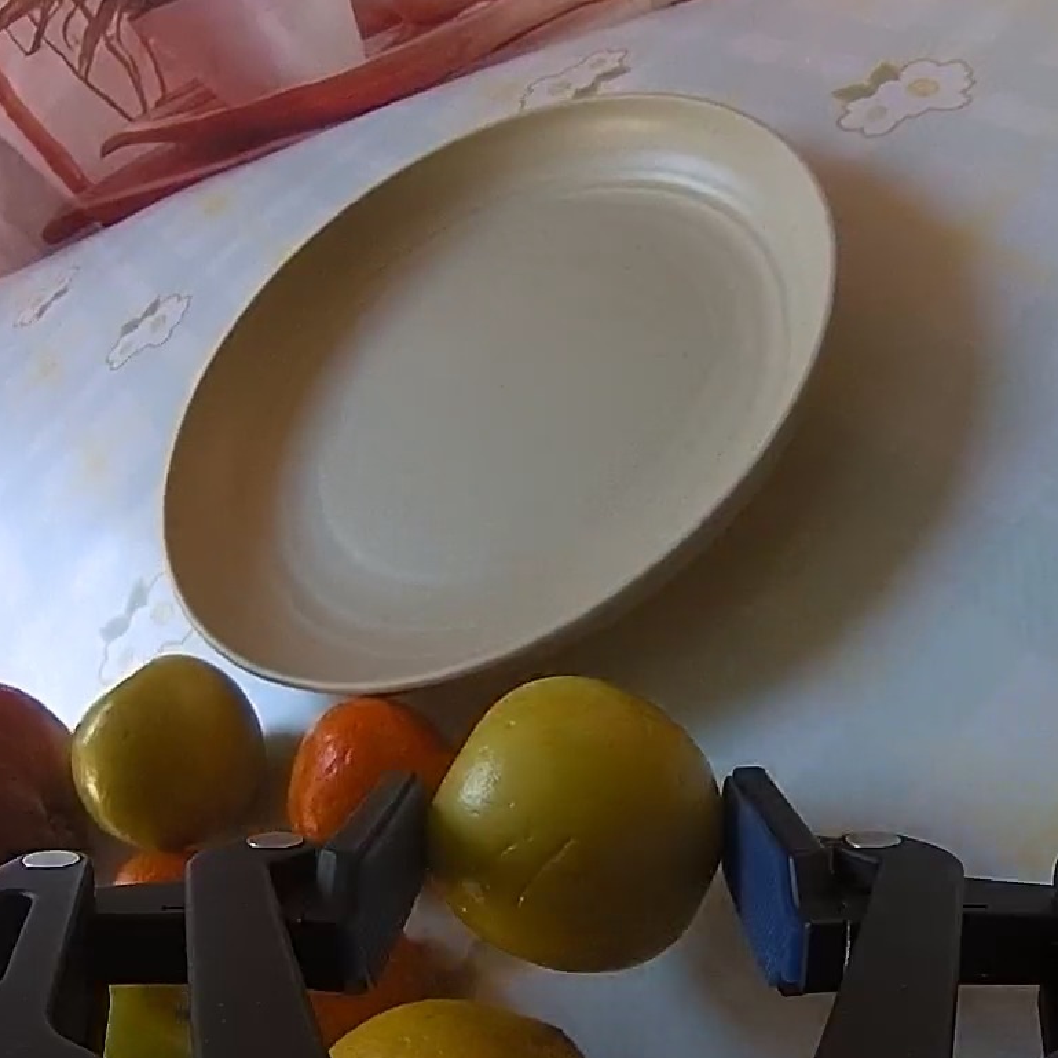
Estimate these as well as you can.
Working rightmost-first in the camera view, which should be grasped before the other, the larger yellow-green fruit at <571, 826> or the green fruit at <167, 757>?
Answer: The larger yellow-green fruit.
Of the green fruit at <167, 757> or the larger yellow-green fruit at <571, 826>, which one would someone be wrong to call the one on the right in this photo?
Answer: The green fruit.
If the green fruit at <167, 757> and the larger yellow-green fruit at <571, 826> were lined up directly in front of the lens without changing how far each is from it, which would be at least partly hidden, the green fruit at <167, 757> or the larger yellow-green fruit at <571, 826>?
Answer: The green fruit.
